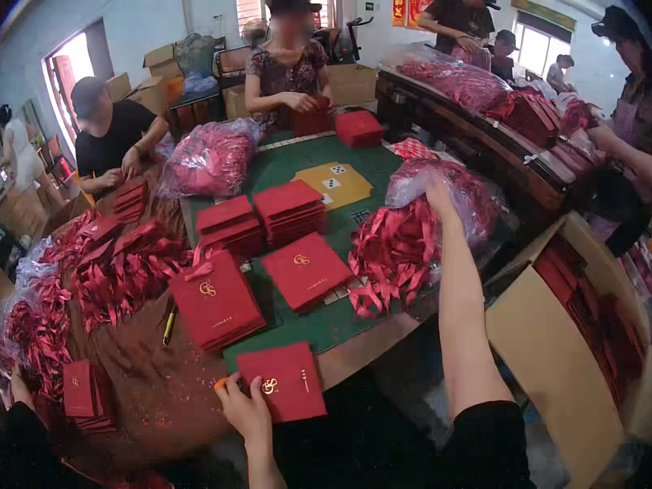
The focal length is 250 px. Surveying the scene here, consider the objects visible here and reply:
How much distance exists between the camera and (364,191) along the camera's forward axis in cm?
73.7

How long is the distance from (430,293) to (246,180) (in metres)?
0.595

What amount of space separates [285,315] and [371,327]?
0.560 feet

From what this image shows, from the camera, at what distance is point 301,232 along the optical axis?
0.574 meters

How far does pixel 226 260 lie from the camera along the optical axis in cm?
44.3

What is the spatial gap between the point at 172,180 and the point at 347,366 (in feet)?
2.348

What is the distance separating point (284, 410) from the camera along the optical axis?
36.9 centimetres

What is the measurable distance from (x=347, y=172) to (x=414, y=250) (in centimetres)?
38.4

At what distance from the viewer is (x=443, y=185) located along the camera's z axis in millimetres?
511

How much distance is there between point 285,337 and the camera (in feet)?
1.485

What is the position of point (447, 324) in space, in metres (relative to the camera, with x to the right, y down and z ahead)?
(0.180, 0.118, 0.327)

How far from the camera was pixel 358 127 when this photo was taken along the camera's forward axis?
3.222 feet

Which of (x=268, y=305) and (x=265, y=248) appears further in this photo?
(x=265, y=248)

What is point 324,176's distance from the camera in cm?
78.0

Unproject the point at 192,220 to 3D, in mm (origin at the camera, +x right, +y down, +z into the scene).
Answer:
(-386, -69, 650)

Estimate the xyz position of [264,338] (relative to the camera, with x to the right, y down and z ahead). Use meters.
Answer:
(-0.117, 0.182, 0.449)

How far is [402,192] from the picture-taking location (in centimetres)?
62.3

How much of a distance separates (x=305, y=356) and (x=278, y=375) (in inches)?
2.45

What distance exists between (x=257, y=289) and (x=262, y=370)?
178 mm
